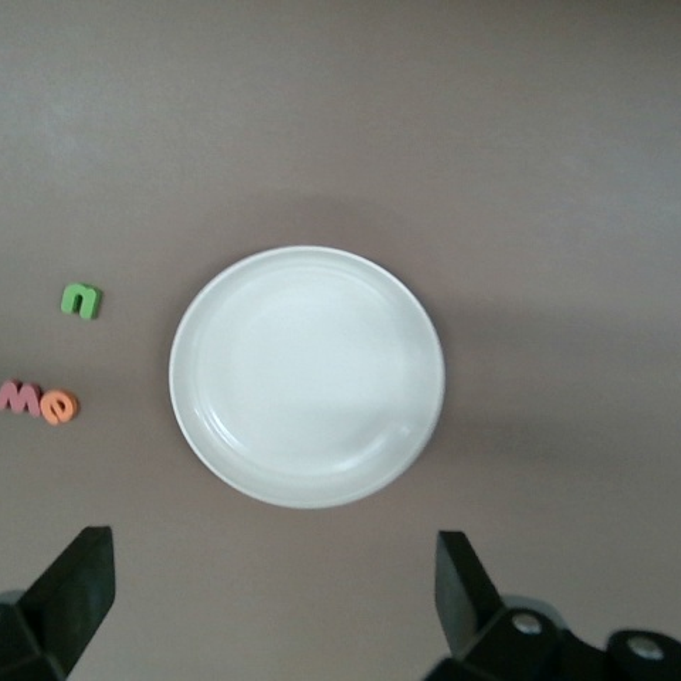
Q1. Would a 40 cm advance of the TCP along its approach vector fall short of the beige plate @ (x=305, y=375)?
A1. no

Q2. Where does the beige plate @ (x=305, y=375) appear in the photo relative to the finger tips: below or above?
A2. above

